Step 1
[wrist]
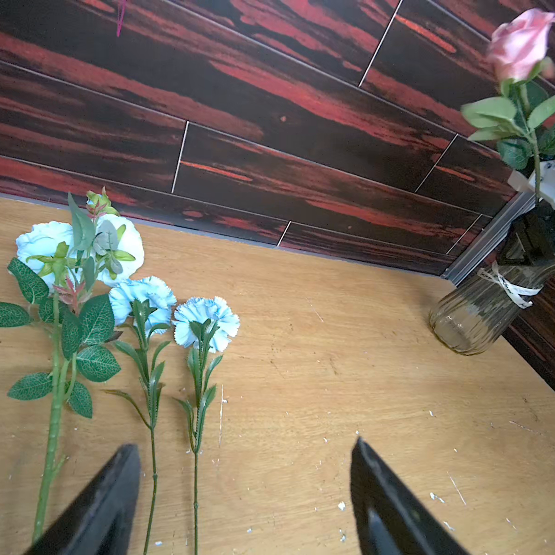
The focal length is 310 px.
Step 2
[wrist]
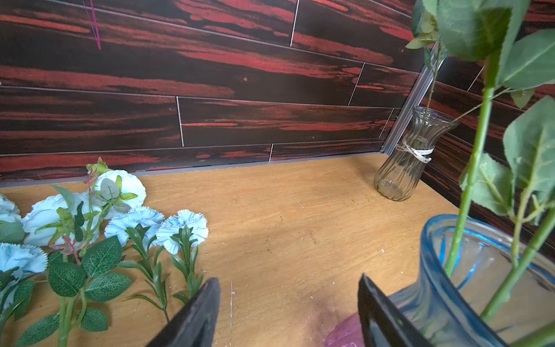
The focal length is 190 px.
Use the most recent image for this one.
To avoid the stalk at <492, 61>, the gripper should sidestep left.
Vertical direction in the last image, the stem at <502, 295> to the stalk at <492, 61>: up.
